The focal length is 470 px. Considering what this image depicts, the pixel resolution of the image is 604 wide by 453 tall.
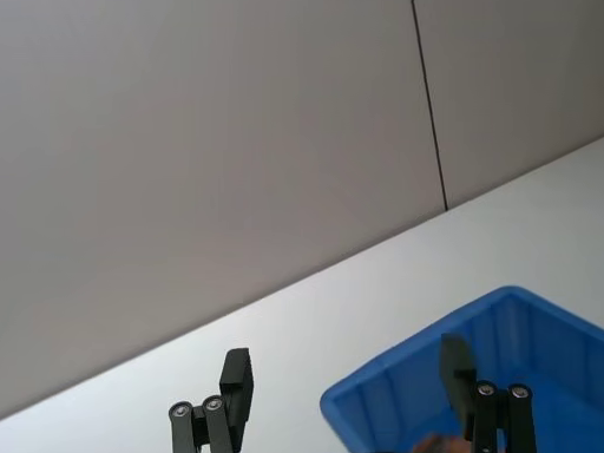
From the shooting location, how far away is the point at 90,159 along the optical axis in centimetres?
42.6

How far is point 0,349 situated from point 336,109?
16.13 inches

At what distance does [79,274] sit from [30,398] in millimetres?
134

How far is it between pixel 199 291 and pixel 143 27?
0.887ft

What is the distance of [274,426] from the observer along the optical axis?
1.269 ft

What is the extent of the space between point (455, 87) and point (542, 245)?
0.733ft

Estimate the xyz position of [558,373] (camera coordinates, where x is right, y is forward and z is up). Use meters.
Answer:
(0.184, 0.330, -0.105)

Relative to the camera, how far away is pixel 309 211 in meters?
0.544

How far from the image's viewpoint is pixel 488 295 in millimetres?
349

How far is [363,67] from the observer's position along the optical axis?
20.57 inches

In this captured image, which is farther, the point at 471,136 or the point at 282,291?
the point at 471,136

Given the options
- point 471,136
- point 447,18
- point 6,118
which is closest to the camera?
point 6,118

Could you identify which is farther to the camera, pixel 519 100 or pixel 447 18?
pixel 519 100

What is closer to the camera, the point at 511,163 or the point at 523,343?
the point at 523,343

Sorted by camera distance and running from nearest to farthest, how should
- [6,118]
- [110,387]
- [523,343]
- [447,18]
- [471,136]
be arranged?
[523,343], [6,118], [110,387], [447,18], [471,136]

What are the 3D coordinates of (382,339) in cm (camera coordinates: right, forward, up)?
(7.8, 44.9, -10.8)

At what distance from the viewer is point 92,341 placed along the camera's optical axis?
0.475 metres

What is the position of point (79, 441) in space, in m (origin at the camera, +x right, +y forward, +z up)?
(-0.193, 0.419, -0.187)

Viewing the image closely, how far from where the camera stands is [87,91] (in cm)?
41.6

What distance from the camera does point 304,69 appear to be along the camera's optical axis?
1.625 feet

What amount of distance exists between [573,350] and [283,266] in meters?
0.318

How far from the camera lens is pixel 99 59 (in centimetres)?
41.6

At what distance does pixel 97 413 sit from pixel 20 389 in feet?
0.266
